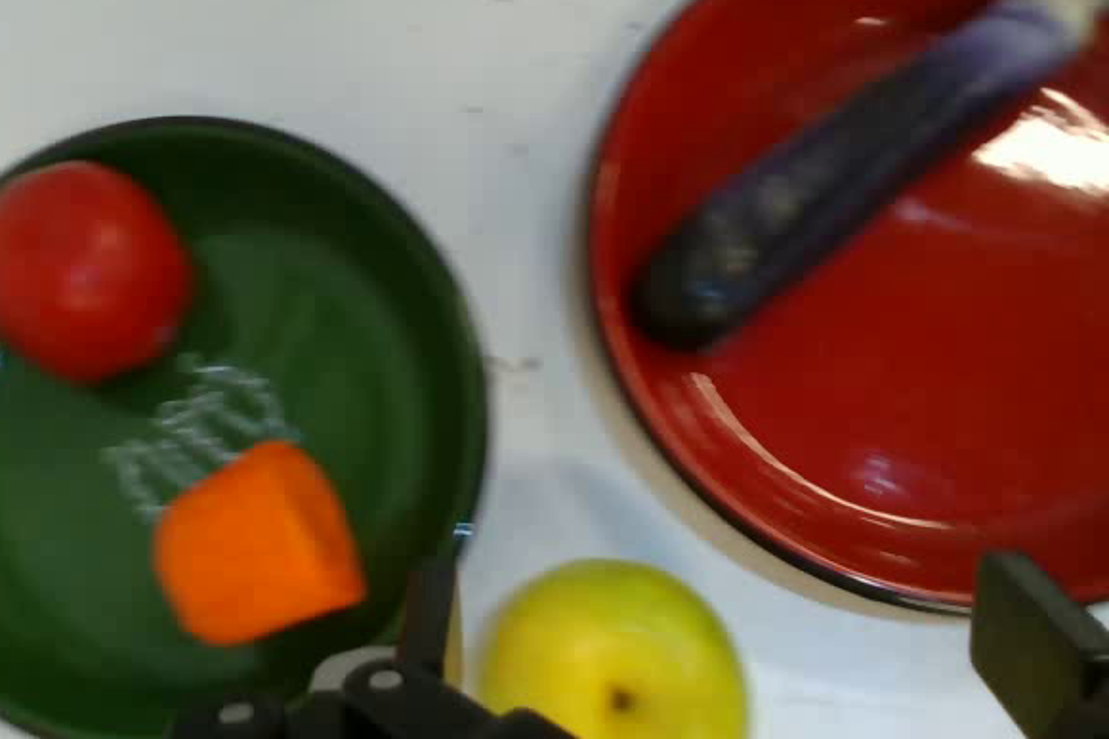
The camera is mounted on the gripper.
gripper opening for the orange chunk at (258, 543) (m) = 0.065
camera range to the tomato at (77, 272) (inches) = 14.7
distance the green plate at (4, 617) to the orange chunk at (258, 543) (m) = 0.112
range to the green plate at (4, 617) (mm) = 401
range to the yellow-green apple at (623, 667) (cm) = 33.8
